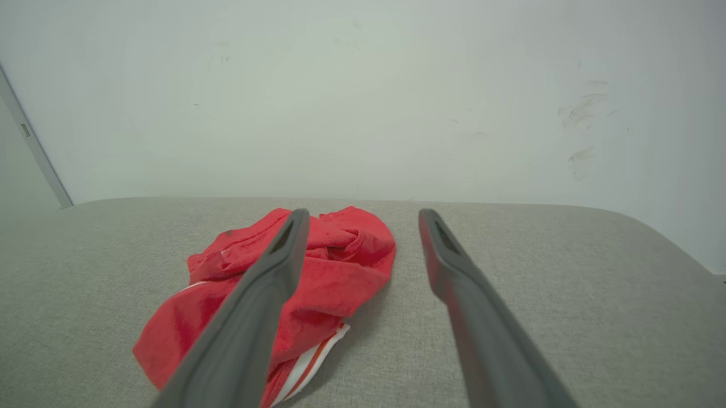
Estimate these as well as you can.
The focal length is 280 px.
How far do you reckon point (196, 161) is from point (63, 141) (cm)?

46.7

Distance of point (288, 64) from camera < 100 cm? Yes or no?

Yes.

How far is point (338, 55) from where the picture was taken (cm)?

56.1

